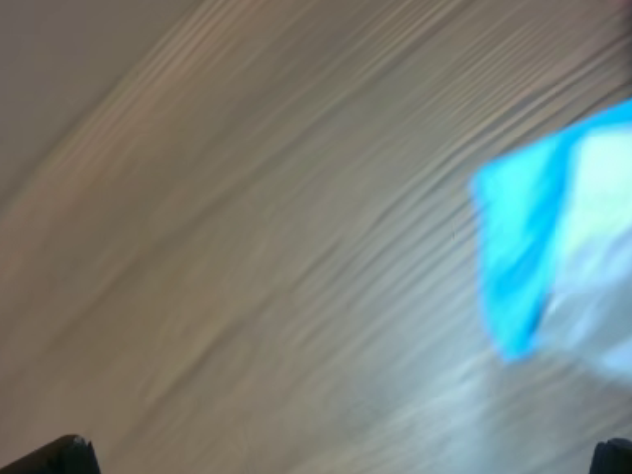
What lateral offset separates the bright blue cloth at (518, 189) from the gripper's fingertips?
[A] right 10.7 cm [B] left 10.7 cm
[A]
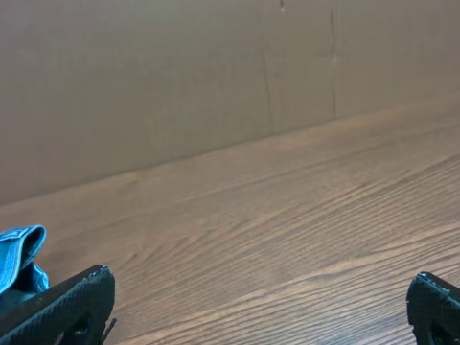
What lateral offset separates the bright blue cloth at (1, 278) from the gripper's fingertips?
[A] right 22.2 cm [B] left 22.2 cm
[B]
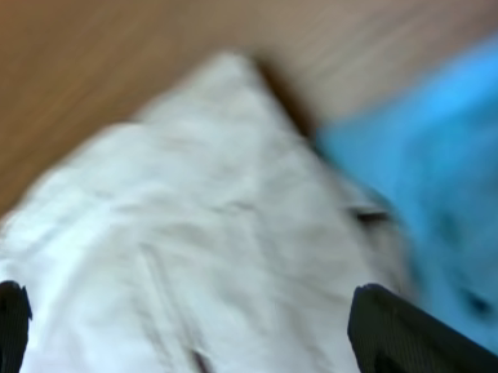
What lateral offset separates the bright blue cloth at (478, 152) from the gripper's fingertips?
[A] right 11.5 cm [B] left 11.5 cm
[A]
